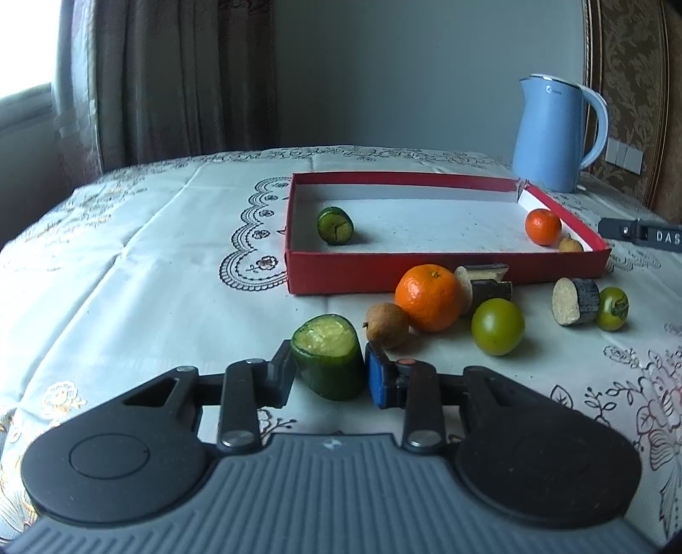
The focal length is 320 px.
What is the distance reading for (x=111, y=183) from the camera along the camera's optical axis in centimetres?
47.6

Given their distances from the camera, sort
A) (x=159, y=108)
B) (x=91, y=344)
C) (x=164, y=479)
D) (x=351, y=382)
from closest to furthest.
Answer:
(x=164, y=479) < (x=351, y=382) < (x=91, y=344) < (x=159, y=108)

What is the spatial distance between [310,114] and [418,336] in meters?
1.235

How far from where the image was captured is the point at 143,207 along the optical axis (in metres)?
0.367

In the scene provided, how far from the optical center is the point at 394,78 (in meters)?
1.043

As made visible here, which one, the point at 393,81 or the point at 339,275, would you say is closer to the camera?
the point at 339,275

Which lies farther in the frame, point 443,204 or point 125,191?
point 125,191

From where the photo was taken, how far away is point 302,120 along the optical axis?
48.16 inches

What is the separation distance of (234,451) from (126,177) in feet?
2.015

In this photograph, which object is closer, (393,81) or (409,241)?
(409,241)

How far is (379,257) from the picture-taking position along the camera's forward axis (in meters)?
0.200

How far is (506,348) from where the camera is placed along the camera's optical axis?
0.517ft

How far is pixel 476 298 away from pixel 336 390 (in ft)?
0.354

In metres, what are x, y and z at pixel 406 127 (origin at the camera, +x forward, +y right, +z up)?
(1.135, 0.288, 0.565)

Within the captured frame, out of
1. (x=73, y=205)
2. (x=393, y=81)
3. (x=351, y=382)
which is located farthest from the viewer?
(x=393, y=81)

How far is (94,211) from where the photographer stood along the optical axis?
1.216ft

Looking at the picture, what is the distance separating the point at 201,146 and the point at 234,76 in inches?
14.63

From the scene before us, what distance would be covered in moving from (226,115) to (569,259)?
1167mm

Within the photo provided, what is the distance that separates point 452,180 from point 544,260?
190 millimetres

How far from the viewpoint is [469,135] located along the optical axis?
1.072 metres

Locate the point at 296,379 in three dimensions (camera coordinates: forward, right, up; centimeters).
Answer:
(15.5, -1.8, -5.5)

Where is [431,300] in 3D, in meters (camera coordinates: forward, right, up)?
(0.175, 0.056, -0.017)

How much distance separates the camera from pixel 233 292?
0.220 m
